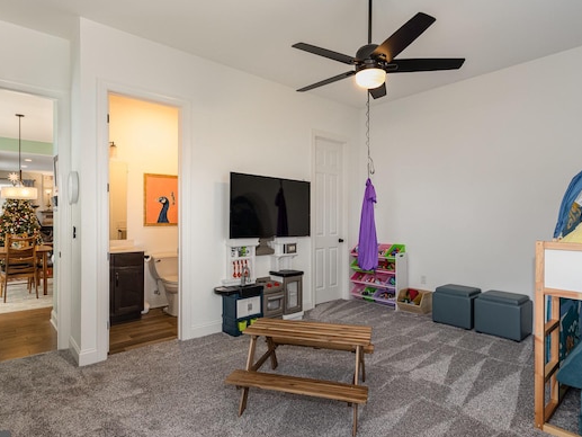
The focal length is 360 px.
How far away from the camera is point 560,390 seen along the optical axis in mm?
2503

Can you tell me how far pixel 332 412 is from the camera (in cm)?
233

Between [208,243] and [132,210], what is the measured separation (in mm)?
1654

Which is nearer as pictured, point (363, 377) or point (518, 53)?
point (363, 377)

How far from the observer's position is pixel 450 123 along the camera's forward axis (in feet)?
15.1

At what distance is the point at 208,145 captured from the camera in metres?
3.90

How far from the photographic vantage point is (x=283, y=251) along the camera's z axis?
4.55 metres

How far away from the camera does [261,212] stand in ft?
13.8

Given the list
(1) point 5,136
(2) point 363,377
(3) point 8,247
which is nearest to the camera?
(2) point 363,377

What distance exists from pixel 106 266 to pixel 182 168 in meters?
1.20

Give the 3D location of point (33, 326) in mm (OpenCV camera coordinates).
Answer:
(-3039, 1266, 4233)

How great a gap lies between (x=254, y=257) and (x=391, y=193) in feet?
7.59

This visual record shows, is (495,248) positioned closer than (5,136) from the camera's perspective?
Yes

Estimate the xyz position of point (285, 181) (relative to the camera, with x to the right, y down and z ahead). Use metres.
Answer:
(-0.07, -0.46, 4.45)

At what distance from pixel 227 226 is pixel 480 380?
9.15 feet

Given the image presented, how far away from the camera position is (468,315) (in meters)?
3.99

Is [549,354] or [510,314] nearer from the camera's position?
[549,354]

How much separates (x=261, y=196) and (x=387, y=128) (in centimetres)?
236

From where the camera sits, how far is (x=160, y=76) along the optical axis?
3.53 m

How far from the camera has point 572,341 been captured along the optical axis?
8.97 feet

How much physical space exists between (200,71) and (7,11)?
165 cm

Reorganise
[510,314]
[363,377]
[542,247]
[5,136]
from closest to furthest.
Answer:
[542,247] → [363,377] → [510,314] → [5,136]

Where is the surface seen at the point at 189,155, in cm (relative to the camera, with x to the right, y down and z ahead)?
(-106, -65, 373)
